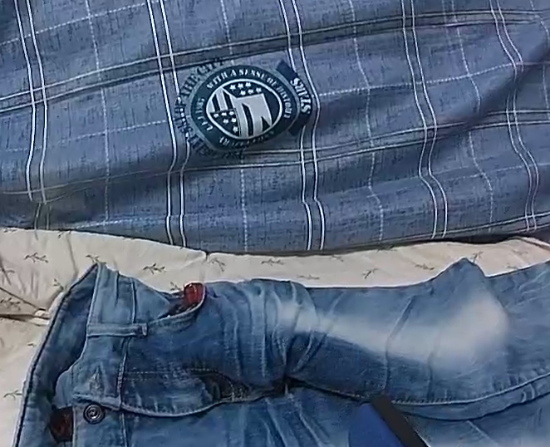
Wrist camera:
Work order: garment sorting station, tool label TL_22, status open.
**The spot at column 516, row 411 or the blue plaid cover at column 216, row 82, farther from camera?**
The blue plaid cover at column 216, row 82

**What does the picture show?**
A pair of faded blue jeans lies on a cream patterned fabric, below a blue plaid cloth with a round dark badge on it.

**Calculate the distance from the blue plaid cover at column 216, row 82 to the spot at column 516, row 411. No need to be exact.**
Around 470 mm

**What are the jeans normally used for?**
Wearing on the legs

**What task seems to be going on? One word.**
Folding

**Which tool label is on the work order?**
TL_22

